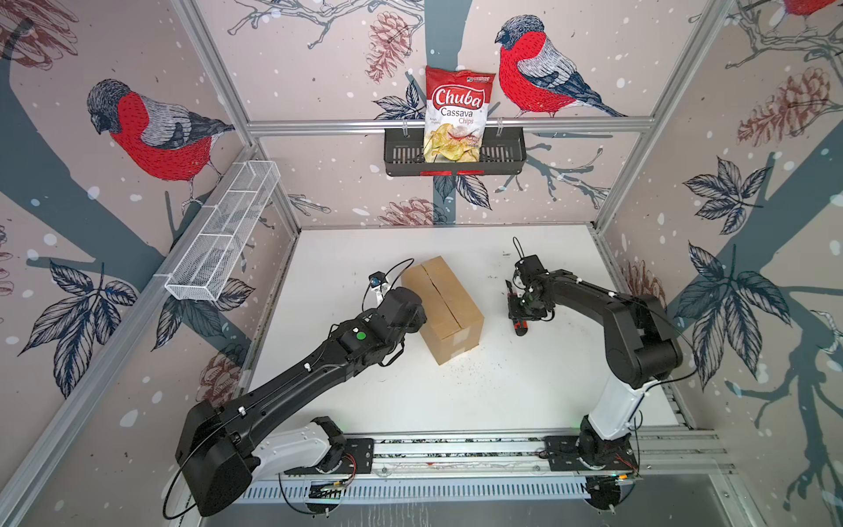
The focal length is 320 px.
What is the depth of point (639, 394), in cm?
53.9
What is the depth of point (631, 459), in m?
0.735
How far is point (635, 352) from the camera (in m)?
0.493
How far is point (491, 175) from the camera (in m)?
1.116
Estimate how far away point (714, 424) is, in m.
0.799
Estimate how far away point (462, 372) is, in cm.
87.7
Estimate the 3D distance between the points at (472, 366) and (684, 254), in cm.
63.0
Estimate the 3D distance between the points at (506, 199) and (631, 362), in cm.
81.0
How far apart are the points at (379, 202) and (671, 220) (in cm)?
93.4
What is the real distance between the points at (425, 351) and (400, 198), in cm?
56.4
